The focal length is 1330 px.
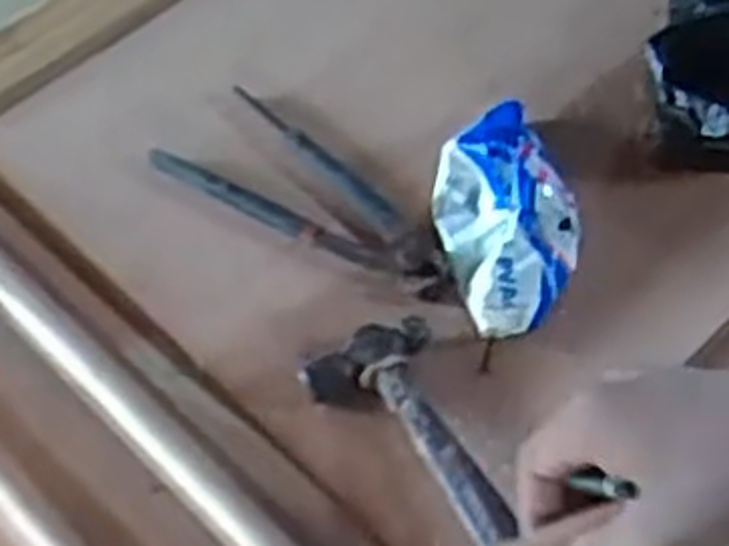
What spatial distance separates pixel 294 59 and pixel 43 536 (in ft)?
1.223

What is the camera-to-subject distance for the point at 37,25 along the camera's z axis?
987 mm

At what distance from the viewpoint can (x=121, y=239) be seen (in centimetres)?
87.8

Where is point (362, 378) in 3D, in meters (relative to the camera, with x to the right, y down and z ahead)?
(0.000, 0.060, 0.772)

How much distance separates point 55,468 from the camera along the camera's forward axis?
2.534 ft

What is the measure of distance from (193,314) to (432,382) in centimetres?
16.3

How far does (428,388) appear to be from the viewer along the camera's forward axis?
0.778m

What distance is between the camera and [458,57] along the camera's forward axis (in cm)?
98.2

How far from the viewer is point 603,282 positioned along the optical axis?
810mm

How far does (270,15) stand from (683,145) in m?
0.307

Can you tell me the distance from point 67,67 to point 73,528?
1.305ft

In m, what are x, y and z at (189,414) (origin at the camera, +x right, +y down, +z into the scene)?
(-0.101, 0.083, 0.802)

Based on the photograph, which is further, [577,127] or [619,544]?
[577,127]

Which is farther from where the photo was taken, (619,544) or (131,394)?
(131,394)

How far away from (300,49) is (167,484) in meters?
0.340

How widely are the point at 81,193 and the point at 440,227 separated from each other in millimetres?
242

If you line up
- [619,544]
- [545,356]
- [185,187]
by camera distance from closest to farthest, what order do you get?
1. [619,544]
2. [545,356]
3. [185,187]

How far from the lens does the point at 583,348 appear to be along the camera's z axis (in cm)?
78.9

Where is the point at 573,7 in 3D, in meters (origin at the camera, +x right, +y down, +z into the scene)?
(0.160, -0.204, 0.998)

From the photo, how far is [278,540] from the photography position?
2.369 ft

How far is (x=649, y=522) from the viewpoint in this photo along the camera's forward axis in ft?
1.805

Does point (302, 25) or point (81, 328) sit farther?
point (302, 25)

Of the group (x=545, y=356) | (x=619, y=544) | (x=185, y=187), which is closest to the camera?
(x=619, y=544)
